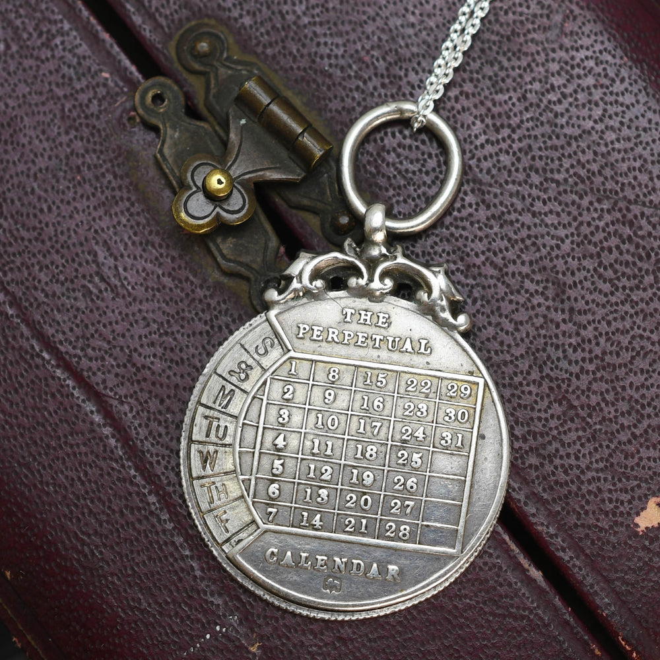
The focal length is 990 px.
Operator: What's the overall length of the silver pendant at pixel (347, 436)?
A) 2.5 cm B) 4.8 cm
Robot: B) 4.8 cm
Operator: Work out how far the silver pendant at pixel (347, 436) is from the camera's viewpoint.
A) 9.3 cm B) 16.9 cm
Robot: A) 9.3 cm
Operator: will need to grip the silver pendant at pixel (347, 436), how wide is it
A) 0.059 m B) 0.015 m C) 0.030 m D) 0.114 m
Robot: C) 0.030 m
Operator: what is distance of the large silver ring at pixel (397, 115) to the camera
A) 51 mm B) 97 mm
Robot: B) 97 mm
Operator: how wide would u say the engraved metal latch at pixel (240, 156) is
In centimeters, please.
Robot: 1.6 cm
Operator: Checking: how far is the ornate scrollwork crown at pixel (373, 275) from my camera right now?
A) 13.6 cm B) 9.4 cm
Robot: B) 9.4 cm
